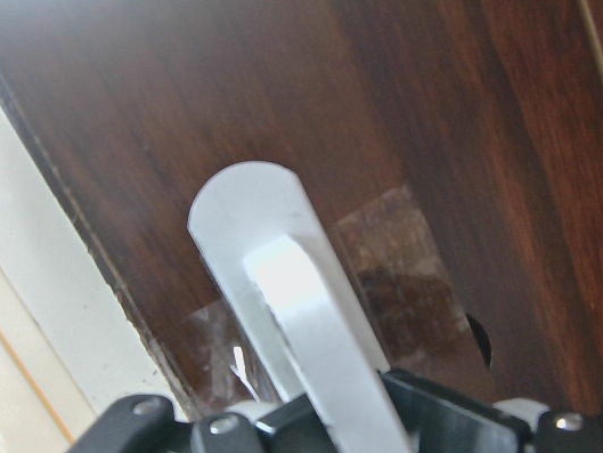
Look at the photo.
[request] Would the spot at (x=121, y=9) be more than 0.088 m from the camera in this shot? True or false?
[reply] true
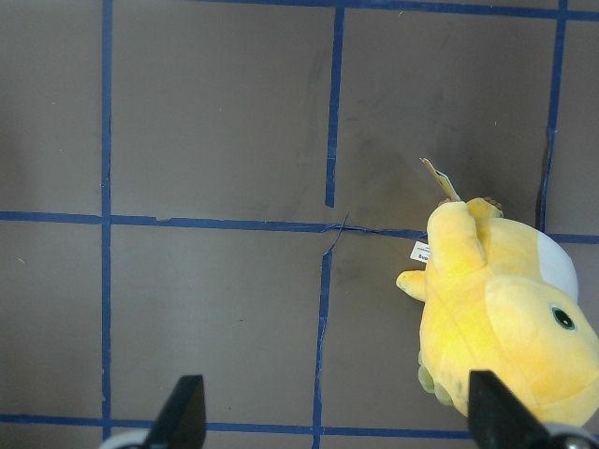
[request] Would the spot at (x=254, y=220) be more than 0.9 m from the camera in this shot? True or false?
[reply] false
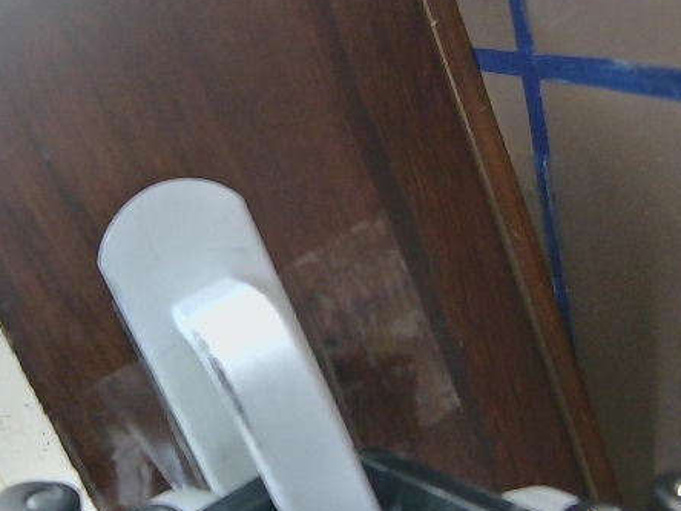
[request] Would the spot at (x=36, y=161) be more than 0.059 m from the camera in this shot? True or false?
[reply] true
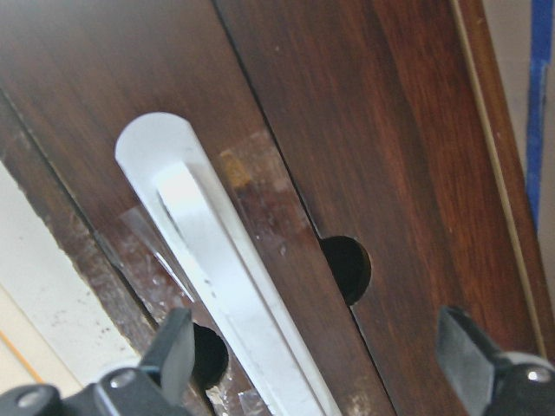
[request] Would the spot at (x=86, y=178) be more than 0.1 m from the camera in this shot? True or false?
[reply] true
